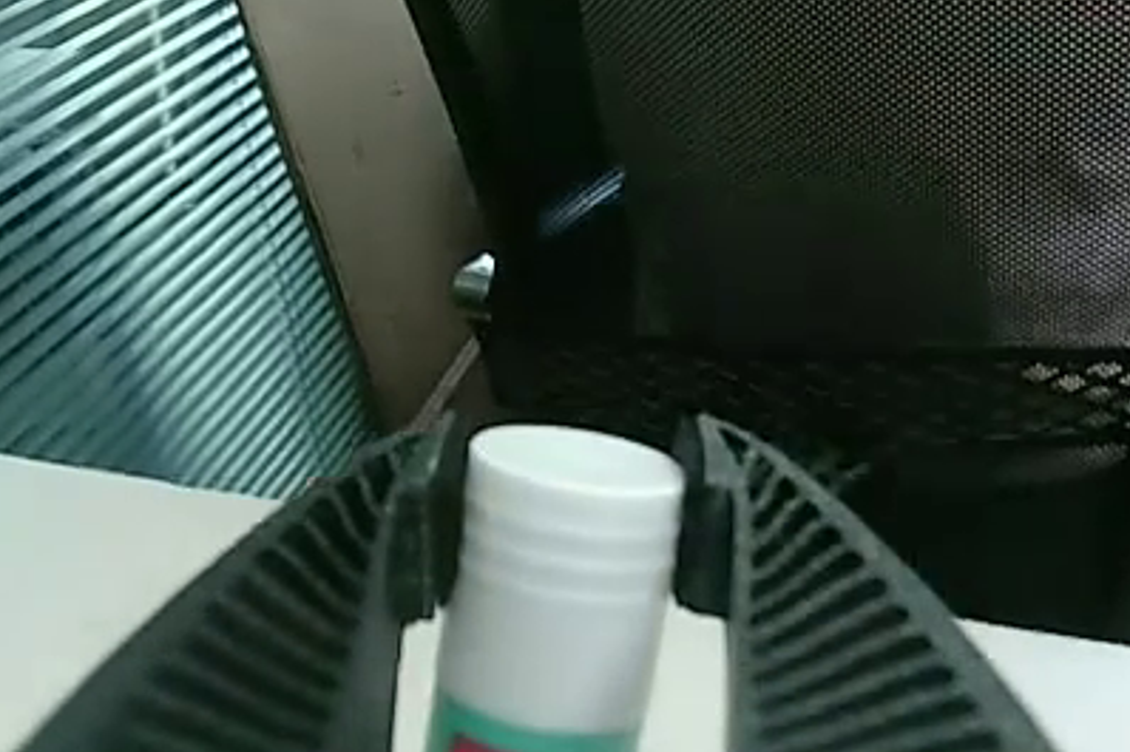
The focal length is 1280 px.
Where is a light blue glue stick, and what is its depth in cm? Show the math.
Location: (552, 639)
Opposite edges: (439, 672), (646, 703)
Size in the image = √((646 − 439)² + (703 − 672)²) = 209 px
Physical size ≈ 2.1 cm
Distance = focal length × physical size ÷ size in the image = 1280 × 2.1 ÷ 209 = 12.9 cm
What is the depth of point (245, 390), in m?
1.243
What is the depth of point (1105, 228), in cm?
65.8
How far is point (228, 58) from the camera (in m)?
1.172
